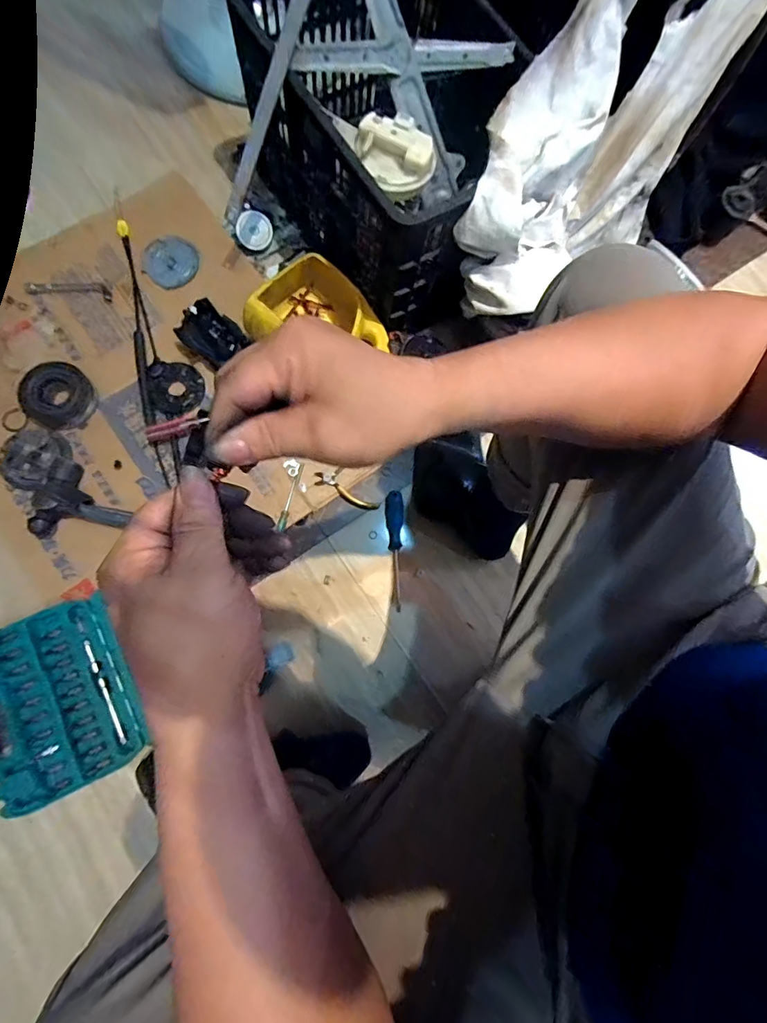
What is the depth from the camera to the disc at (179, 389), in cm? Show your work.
Opposite edges: (148, 389), (206, 389)
True size parallel to the image plane: about 10.0 cm
Apparent size = 206 - 148 = 58 px
Focal length: about 440 px
Distance = focal length * true size / apparent size = 440 * 10.0 / 58 = 75.9 cm
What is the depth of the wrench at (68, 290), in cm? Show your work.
Opposite edges: (25, 285), (112, 293)
True size parallel to the image plane: about 15.6 cm
Apparent size = sqrt((112 - 25)^2 + (293 - 285)^2) = 87 px
Distance = focal length * true size / apparent size = 440 * 15.6 / 87 = 78.9 cm
